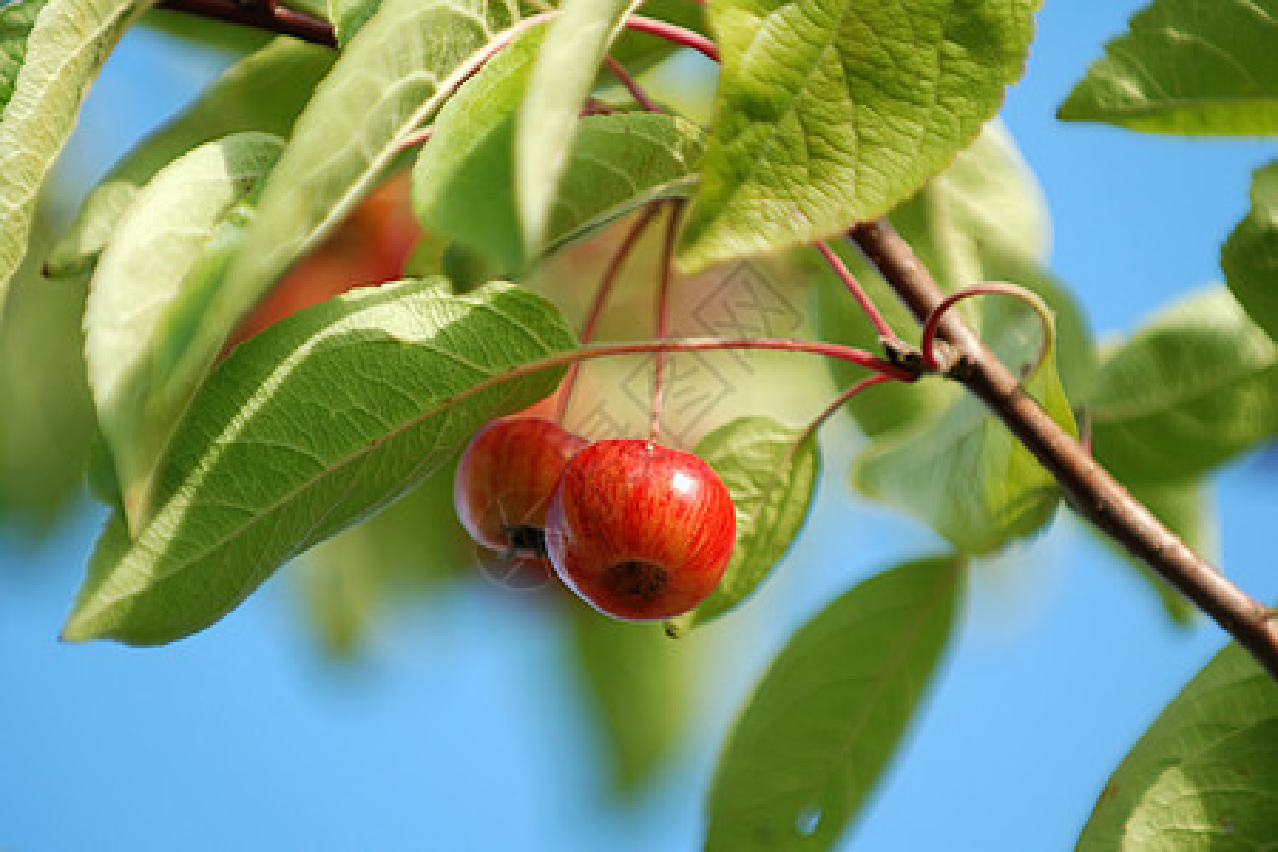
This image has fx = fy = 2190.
the green leaf seen at x=316, y=444 depth from viewpoint:
22.0 centimetres
the green leaf seen at x=316, y=444 max extent:
5.7 centimetres
the curved stem seen at x=603, y=299 distance from viewpoint:
28.8 centimetres
